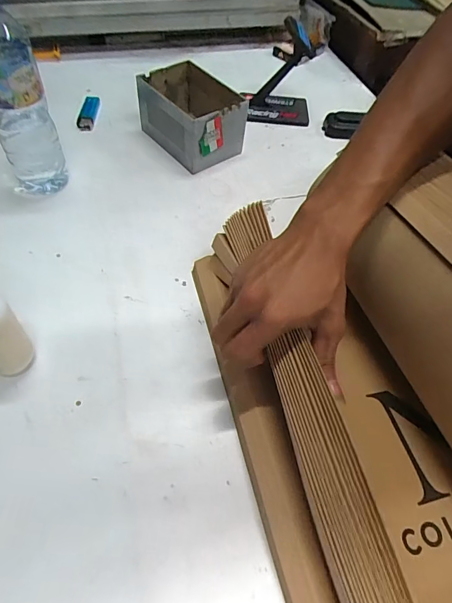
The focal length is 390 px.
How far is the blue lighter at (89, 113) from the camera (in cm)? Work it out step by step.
Endpoints: (93, 96), (82, 131)
True span ≈ 6.0 cm
Apparent span = √((93 - 82)² + (131 - 96)²) = 37 px
Depth = focal length × true span / apparent span = 390 × 6.0 / 37 = 63.2 cm
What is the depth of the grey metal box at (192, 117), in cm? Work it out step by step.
Endpoints: (191, 61), (191, 173)
True span ≈ 17.1 cm
Apparent span = 173 - 61 = 112 px
Depth = focal length × true span / apparent span = 390 × 17.1 / 112 = 59.5 cm
